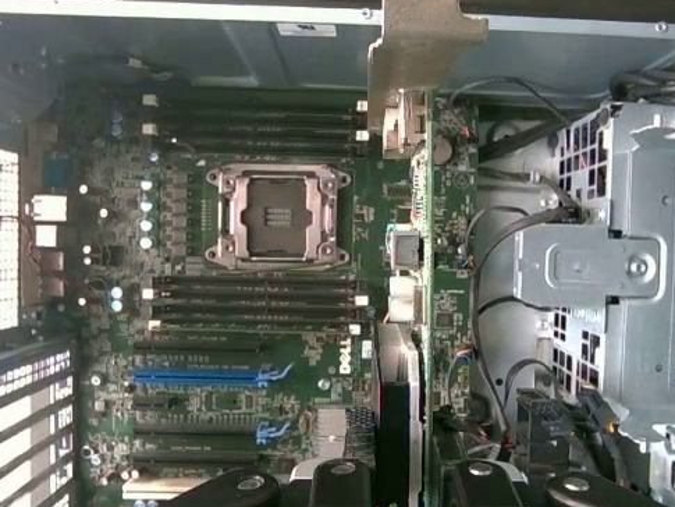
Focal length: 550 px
Report the depth value at the metal drive cage seen at (x=645, y=280).
31.0 centimeters
Work out which of the motherboard seen at (x=240, y=336) and the spot at (x=665, y=159) is closer to the camera.
the spot at (x=665, y=159)
Please report the distance between the lens and the spot at (x=56, y=294).
39.3 centimeters
